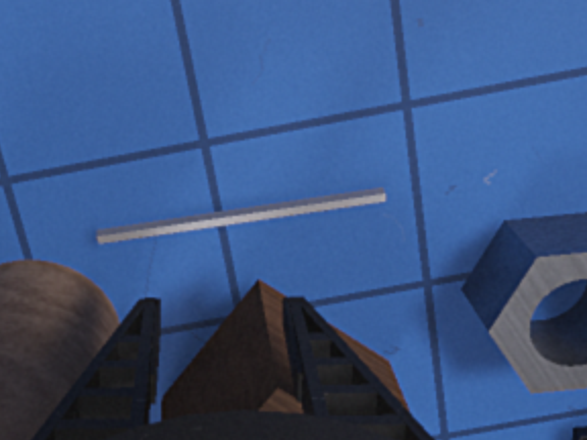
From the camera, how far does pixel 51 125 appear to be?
0.606 ft

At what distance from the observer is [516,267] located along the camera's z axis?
7.86 inches

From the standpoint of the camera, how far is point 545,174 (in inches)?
8.18

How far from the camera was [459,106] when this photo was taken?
197mm

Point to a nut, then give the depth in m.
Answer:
(585, 328), 0.218 m

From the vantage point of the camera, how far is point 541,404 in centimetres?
23.9

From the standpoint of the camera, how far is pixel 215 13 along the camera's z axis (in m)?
0.18
